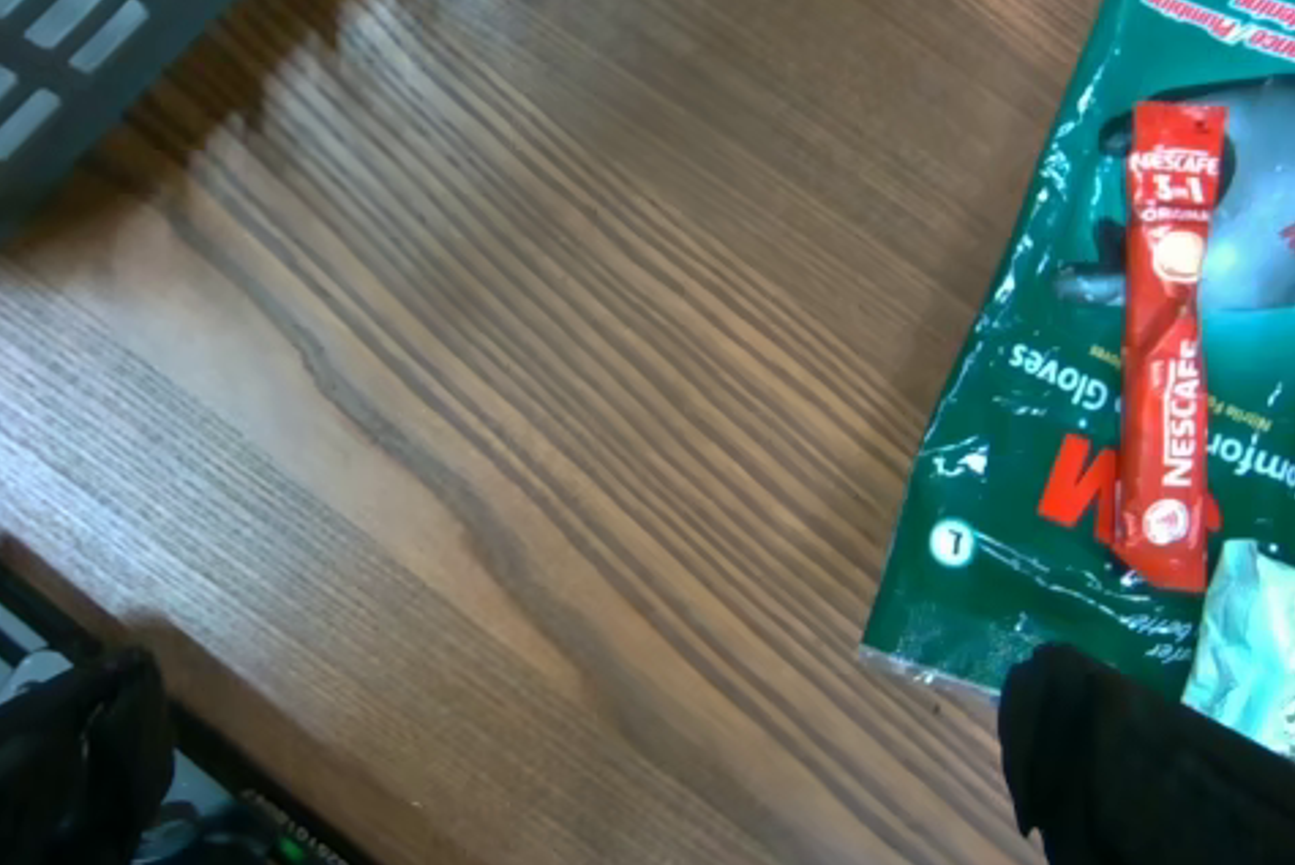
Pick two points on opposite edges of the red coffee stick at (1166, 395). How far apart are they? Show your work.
Real span ≈ 15.4 cm
Opposite edges: (1158, 584), (1179, 104)
Span in the image = √((1179 - 1158)² + (584 - 104)²) = 480 px
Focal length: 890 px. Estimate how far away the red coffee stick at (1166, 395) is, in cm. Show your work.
Distance from the camera = focal length × real span / span in the image = 890 × 15.4 / 480 = 28.6 cm
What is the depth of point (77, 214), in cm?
30.2
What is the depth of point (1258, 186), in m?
0.29
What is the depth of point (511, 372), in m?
0.30
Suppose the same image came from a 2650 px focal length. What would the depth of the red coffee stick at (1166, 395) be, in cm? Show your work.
Distance from the camera = focal length × real span / span in the image = 2650 × 15.4 / 480 = 85.0 cm
